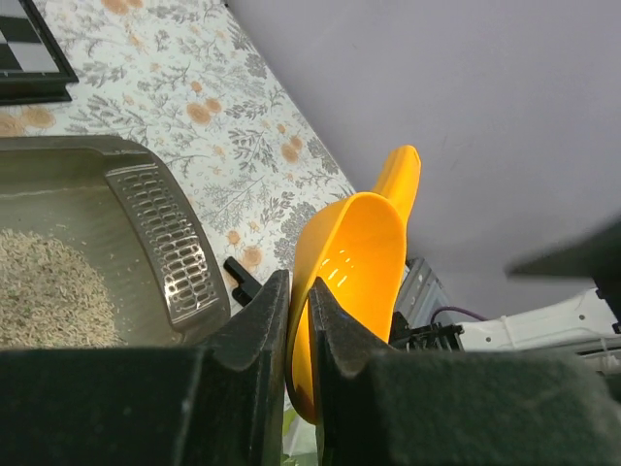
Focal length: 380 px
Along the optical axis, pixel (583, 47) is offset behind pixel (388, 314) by 14.6 in.
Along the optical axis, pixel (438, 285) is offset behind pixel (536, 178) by 8.1 in.
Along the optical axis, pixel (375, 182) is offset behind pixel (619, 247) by 24.4 in.
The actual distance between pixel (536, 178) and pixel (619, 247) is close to 20.9 in.
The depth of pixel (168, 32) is 24.5 in.
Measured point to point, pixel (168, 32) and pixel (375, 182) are 19.1 in apart.
